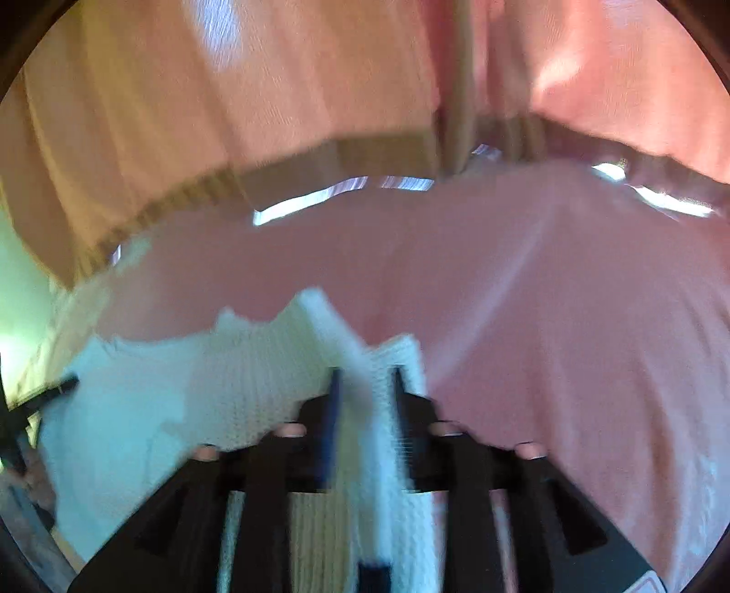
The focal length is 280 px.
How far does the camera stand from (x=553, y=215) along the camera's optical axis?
250 millimetres

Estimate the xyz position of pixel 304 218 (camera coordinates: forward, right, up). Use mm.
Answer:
(335, -74, 105)

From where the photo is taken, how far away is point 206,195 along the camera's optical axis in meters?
0.410

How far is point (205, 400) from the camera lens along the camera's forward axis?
174 millimetres

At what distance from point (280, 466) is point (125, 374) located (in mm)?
267

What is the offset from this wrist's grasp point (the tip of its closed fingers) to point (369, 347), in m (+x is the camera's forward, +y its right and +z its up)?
(0.070, 0.002, 0.005)

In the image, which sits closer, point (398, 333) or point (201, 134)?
point (398, 333)

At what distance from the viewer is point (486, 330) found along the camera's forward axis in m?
0.187

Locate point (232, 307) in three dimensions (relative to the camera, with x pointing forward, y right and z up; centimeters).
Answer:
(26.0, -13.0, -0.4)

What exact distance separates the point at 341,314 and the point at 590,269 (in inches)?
9.05

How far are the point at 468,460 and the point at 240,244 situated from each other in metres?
0.349

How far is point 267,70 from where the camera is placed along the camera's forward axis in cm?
22.0

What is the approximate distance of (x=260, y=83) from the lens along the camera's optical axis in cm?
23.1

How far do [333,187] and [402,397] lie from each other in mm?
321

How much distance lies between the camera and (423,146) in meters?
0.291

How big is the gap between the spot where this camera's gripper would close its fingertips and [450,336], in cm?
8.6

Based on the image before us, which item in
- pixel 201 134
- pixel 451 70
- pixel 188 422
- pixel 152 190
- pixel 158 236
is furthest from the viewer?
pixel 158 236

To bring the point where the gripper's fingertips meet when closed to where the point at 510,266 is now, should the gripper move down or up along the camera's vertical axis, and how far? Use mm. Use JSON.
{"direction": "up", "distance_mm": 68}

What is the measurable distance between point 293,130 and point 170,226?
1.089 ft

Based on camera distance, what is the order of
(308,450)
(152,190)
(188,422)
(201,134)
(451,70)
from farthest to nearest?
(152,190) > (201,134) > (451,70) > (188,422) > (308,450)

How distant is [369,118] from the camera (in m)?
0.275

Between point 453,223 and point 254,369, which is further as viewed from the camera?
point 453,223

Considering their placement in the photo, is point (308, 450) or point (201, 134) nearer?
point (308, 450)

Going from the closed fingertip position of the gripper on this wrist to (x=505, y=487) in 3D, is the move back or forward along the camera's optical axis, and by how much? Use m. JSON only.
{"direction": "back", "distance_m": 0.065}

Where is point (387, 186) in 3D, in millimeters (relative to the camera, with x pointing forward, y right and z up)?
(338, 30, 148)

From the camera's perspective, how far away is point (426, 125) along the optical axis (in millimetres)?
271

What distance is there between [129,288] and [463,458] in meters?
0.516
